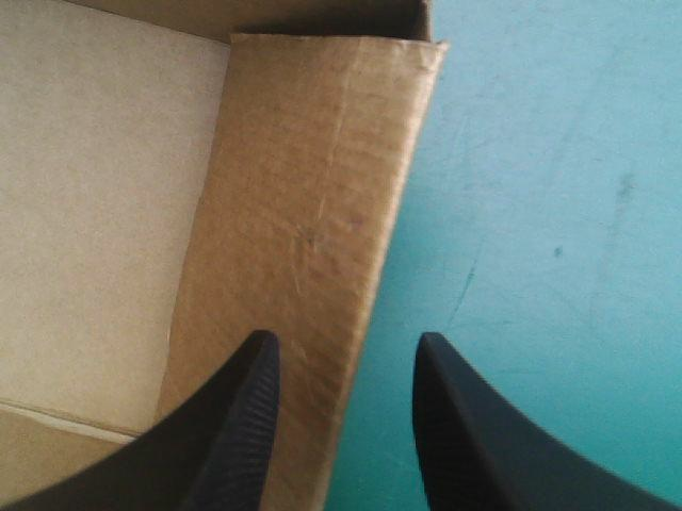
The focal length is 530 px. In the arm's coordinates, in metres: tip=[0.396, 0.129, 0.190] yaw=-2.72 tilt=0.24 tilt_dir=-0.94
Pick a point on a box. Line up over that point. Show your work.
Box: pixel (185, 213)
Spot straight below the gripper: (345, 369)
Error right in the picture ≈ -0.071 m
Error up in the picture ≈ 0.025 m
Picture right, in the arm's axes = (cos(yaw), sin(yaw)) = (cos(-2.72), sin(-2.72)) = (-0.912, -0.409)
Picture up, in the arm's axes = (-sin(yaw), cos(yaw)) = (0.409, -0.912)
Move = error right × picture right + error up × picture up = -0.071 × (-0.912, -0.409) + 0.025 × (0.409, -0.912) = (0.075, 0.006) m
New position = tip + move = (0.396, 0.129) + (0.075, 0.006) = (0.471, 0.135) m
Length of the move = √(0.075² + 0.006²) = 0.075 m
Lined up before the move (within 0.02 m)? 0.075 ≥ 0.02, so no
